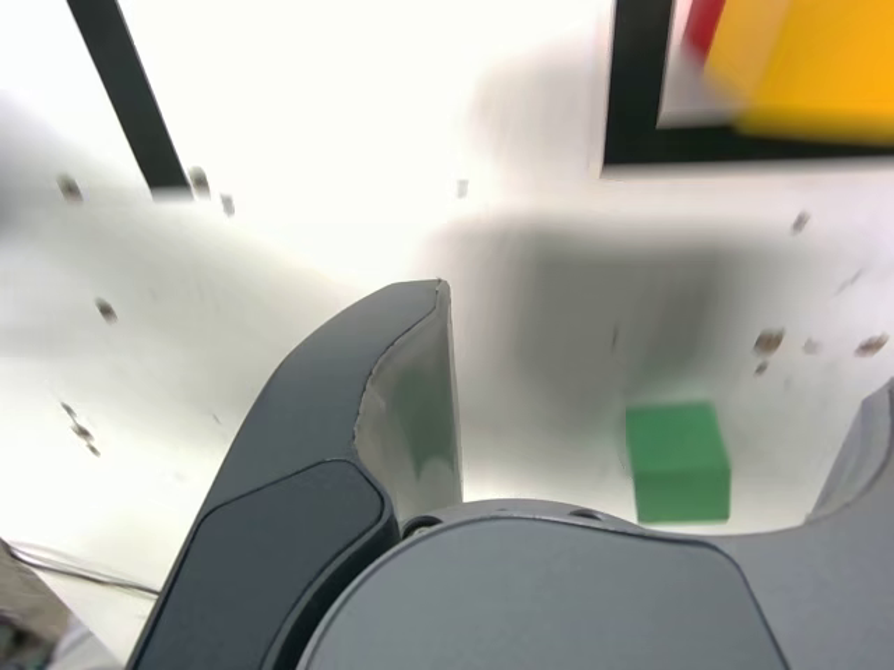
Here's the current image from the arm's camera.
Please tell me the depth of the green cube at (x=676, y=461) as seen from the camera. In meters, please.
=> Roughly 0.240 meters
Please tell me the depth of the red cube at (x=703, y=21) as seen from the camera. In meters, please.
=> Roughly 0.168 meters
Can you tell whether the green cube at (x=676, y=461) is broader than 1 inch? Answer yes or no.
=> Yes
